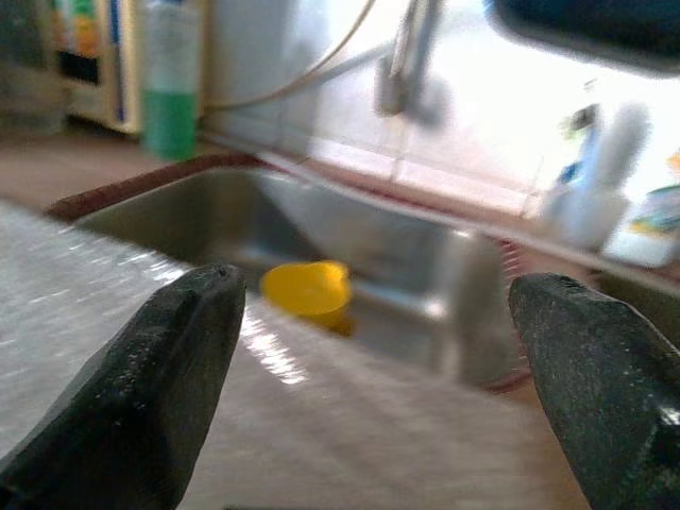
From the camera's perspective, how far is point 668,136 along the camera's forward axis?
449mm

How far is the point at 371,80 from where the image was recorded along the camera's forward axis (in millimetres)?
585

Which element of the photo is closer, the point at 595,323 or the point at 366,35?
the point at 595,323

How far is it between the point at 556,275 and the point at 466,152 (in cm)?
52.1

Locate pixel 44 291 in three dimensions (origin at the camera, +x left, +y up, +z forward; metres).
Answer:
(0.158, -0.023, 0.229)

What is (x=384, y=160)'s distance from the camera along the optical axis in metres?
0.622

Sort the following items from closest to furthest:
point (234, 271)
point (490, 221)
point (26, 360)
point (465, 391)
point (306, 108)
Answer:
point (234, 271), point (26, 360), point (465, 391), point (490, 221), point (306, 108)

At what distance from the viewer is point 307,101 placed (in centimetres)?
62.4

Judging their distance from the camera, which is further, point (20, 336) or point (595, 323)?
point (20, 336)

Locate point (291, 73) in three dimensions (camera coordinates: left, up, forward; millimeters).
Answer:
(68, 252, 616)

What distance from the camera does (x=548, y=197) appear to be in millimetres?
487

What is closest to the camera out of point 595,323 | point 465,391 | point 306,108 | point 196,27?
point 595,323

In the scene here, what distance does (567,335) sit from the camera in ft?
0.256

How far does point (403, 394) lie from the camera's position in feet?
0.688

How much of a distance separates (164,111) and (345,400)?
426mm

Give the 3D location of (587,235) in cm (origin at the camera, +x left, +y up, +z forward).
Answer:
(-27.5, 1.5, 47.2)

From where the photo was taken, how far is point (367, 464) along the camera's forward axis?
0.570ft

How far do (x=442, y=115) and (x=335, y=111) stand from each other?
0.498 ft

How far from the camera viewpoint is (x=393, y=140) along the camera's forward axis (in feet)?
1.988

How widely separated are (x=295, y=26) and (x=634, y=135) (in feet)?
1.494

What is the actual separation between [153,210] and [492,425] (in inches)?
16.29

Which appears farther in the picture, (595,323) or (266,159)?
(266,159)
